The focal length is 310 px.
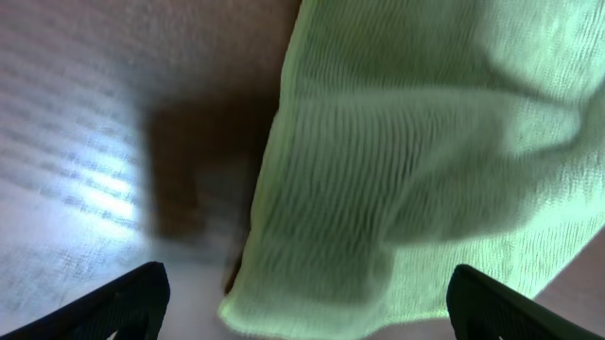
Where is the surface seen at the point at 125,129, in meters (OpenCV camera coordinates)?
(-0.064, -0.014, 0.108)

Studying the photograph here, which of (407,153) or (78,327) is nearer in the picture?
(78,327)

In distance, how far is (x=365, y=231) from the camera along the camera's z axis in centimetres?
11.9

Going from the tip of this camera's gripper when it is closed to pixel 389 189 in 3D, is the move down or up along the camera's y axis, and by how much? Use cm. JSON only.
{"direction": "up", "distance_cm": 2.7}

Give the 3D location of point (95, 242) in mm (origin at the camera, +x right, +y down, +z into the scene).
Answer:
(-81, 28, 117)

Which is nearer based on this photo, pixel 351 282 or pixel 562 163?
pixel 351 282

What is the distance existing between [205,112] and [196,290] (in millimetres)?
78

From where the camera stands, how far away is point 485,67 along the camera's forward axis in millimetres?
137

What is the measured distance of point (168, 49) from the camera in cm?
10.4

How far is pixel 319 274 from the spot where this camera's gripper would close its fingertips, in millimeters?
29

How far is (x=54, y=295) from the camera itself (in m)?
0.119

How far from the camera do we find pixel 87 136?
10.6 centimetres

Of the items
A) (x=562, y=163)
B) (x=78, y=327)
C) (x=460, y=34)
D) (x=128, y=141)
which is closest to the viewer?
(x=78, y=327)

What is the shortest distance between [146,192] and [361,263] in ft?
0.289

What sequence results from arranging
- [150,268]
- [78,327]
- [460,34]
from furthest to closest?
[460,34] → [150,268] → [78,327]

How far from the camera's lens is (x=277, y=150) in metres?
0.107

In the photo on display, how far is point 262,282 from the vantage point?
12.1cm

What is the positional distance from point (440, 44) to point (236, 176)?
0.332ft

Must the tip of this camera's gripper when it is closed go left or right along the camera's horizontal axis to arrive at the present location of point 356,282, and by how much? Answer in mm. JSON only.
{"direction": "right", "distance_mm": 22}

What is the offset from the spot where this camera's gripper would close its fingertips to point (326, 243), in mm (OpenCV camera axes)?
(9, -6, 22)

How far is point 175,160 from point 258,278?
2.19 inches

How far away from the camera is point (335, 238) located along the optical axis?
0.118 meters

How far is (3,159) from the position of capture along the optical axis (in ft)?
0.332

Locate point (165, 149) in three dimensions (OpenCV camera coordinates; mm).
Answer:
(-52, -8, 114)

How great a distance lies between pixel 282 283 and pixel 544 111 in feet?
0.494

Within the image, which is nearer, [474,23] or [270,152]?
[270,152]
